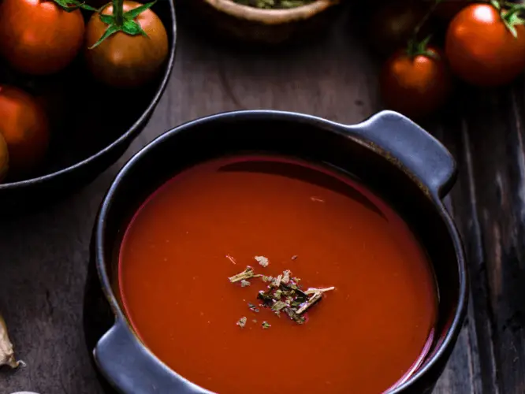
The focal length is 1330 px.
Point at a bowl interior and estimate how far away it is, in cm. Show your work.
Position in the image: (283, 144)
Edges: (132, 160), (444, 220)
Span in pixels = √((444 - 132)² + (220 - 160)²) = 318 px
Physical span ≈ 11.0 cm
Depth = focal length · physical span / span in pixels = 1330 · 11.0 / 318 = 46.0 cm
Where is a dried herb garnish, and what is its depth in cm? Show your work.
Position in the image: (282, 295)
Edges: (228, 278), (316, 302)
Span in pixels = √((316 - 228)² + (302 - 278)²) = 91 px
Physical span ≈ 3.0 cm
Depth = focal length · physical span / span in pixels = 1330 · 3.0 / 91 = 43.8 cm
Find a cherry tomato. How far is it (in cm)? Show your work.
Position in the image: (485, 47)
Edges: (449, 24), (523, 70)
Span in pixels = √((523 - 449)² + (70 - 24)²) = 87 px
Physical span ≈ 3.4 cm
Depth = focal length · physical span / span in pixels = 1330 · 3.4 / 87 = 52.0 cm
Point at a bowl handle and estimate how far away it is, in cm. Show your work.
Position in the image: (411, 149)
Edges: (369, 118), (454, 180)
Span in pixels = √((454 - 369)² + (180 - 118)²) = 105 px
Physical span ≈ 3.6 cm
Depth = focal length · physical span / span in pixels = 1330 · 3.6 / 105 = 45.6 cm
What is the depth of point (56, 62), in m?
0.468
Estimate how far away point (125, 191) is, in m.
0.445
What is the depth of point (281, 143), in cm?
47.4
